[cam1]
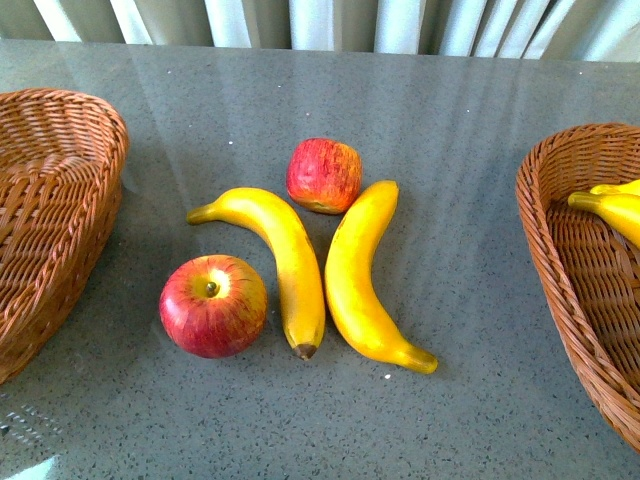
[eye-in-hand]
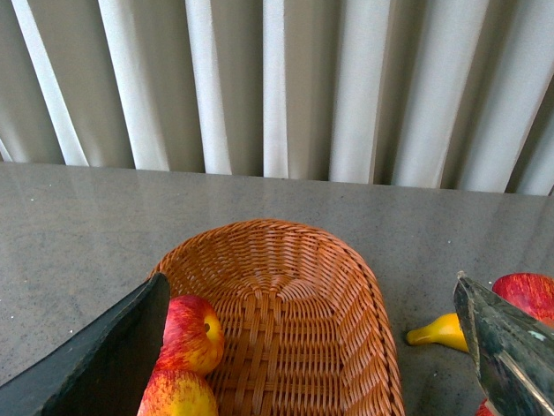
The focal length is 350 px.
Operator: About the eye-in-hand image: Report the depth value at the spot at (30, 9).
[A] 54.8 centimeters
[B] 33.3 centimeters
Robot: A
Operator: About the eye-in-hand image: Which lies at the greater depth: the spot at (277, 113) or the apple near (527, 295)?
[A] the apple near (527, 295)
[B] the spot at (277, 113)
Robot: B
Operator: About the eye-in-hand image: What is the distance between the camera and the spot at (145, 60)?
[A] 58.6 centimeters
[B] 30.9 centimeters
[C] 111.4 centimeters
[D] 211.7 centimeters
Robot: A
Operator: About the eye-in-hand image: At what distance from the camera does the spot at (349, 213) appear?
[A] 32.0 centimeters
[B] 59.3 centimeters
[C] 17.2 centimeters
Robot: B
